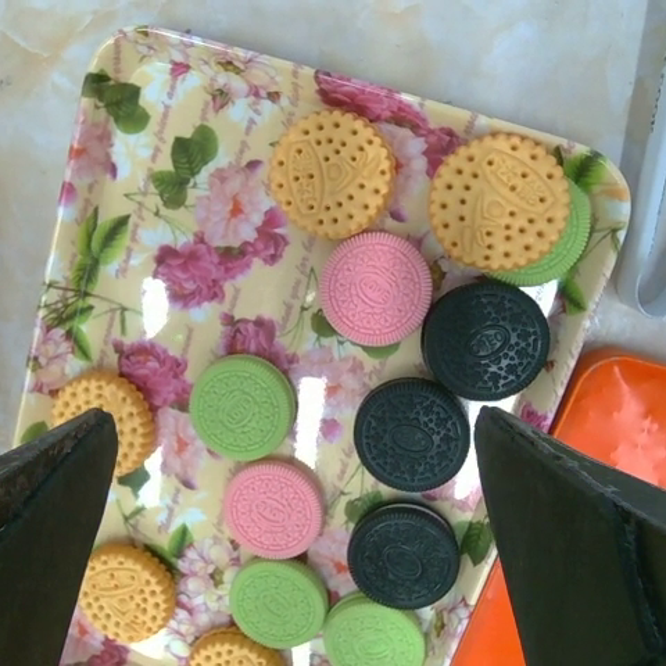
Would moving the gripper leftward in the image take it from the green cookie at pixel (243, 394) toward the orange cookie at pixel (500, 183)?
No.
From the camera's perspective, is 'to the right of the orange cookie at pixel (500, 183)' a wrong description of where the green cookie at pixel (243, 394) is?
Yes.
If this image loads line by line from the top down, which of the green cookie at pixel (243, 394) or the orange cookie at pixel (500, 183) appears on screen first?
The orange cookie.
